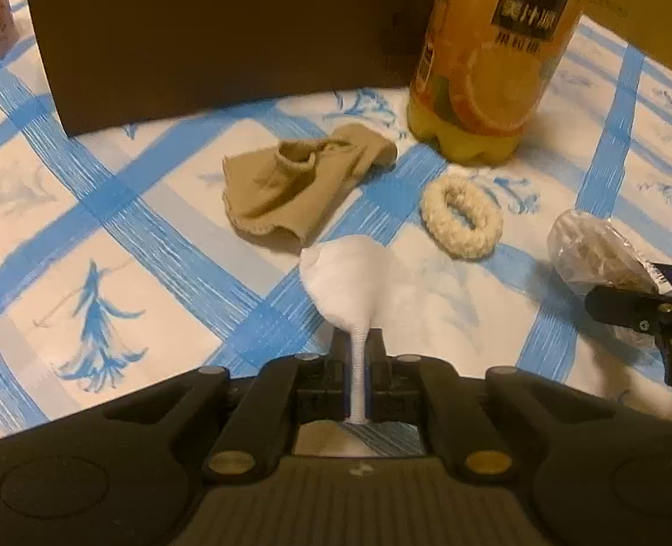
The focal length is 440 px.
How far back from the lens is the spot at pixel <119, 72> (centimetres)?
About 21.1 cm.
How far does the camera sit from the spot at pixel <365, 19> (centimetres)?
About 24.0 cm.
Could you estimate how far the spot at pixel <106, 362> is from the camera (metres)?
About 0.172 m.
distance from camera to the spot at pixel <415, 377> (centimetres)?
About 10.5 cm.
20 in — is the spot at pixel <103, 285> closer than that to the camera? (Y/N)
Y.
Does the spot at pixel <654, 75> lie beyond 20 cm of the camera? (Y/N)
Y.
